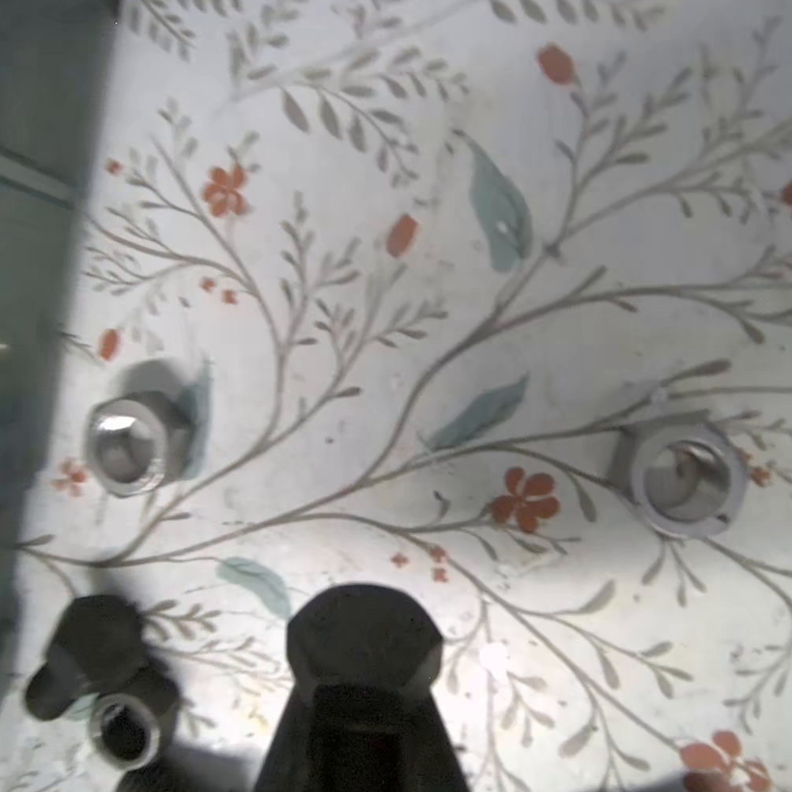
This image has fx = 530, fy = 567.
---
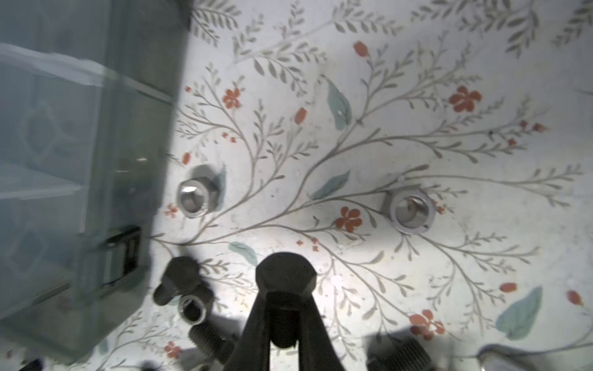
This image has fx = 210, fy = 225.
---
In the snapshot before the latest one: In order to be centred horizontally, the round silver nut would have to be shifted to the right.
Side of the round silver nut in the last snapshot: left.
